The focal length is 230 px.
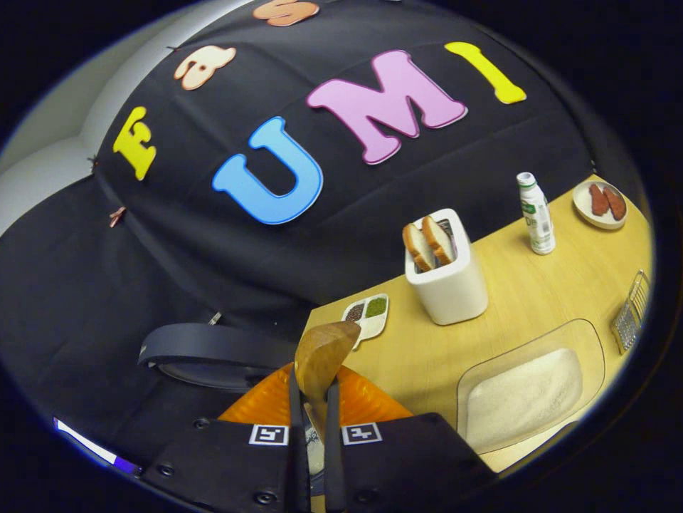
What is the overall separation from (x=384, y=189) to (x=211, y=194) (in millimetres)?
547

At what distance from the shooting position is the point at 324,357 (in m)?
0.103

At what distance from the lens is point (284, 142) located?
56.2 centimetres

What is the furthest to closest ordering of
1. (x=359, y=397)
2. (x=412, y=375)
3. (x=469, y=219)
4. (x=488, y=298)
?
1. (x=469, y=219)
2. (x=488, y=298)
3. (x=412, y=375)
4. (x=359, y=397)

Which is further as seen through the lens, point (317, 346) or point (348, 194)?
point (348, 194)

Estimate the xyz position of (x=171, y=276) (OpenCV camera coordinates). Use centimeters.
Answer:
(-63.4, 8.1, 68.8)

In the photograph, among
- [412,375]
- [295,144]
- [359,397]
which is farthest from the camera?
[295,144]

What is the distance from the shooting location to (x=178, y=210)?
25.11 inches

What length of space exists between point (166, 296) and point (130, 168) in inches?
25.09

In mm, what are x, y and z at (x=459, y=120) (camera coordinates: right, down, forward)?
(350, -431, 470)

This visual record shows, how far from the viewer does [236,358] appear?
6.51 inches

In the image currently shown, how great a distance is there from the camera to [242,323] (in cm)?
81.9

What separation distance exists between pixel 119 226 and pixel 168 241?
0.922 feet

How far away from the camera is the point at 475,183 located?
1.855ft

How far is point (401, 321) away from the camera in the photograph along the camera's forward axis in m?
0.532

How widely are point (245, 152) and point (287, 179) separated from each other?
0.166 meters

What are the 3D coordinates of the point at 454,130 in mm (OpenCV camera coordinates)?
(332, -395, 492)

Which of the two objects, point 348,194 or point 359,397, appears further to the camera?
point 348,194

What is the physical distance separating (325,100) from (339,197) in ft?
1.081

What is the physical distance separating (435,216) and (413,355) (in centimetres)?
35.2

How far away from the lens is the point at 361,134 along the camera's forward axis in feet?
1.765

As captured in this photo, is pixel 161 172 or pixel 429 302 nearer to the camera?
pixel 429 302

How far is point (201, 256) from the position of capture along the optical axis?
69.8cm
